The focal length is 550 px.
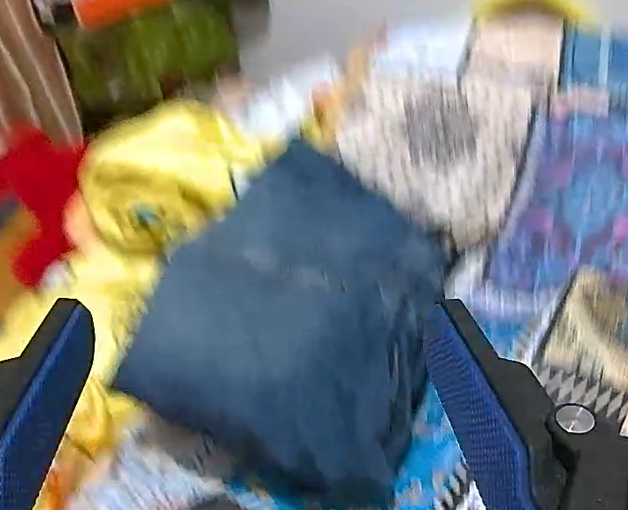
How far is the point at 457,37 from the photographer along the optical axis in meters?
0.70

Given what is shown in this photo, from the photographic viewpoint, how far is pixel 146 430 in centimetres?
45.6

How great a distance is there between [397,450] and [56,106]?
5.450 ft

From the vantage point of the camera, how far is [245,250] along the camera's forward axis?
43.3 centimetres

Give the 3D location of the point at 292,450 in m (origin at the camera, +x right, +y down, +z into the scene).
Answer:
(-0.011, 0.125, 0.332)

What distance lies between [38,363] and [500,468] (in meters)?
0.08

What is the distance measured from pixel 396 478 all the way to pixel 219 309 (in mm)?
176

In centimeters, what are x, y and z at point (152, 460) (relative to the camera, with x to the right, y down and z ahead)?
(-13.2, 18.0, 43.2)

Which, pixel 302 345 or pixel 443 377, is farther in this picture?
pixel 302 345

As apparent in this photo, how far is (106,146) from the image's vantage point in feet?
1.93

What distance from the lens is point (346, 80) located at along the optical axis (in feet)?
2.24

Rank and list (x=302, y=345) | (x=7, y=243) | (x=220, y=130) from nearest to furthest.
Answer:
(x=302, y=345) < (x=220, y=130) < (x=7, y=243)

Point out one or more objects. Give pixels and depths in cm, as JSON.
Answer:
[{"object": "yellow blanket", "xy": [157, 187], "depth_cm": 57.3}]

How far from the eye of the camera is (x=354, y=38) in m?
1.59

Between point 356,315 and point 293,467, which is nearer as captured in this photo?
point 293,467

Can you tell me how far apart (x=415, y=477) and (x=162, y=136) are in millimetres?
458

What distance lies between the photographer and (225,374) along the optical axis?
36.4cm

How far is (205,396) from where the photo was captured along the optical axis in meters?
0.36
